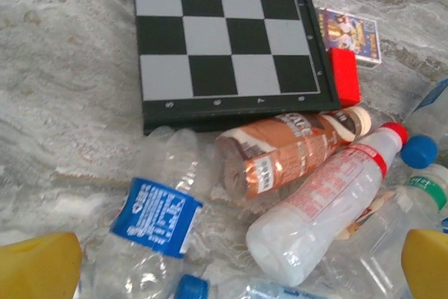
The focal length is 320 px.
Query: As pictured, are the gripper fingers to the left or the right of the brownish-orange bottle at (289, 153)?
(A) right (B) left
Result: B
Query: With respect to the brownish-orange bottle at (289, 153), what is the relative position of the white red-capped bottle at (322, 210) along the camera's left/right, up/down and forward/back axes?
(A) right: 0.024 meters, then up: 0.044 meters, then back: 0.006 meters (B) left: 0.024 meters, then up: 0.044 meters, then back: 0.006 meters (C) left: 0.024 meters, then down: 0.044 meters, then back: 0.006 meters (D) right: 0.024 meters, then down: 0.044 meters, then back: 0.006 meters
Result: D
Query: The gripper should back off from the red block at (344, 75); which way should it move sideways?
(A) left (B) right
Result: A
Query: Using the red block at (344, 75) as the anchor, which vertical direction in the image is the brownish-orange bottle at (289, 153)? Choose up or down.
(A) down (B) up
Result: A
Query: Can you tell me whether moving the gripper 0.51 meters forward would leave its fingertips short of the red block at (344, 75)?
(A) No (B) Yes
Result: A
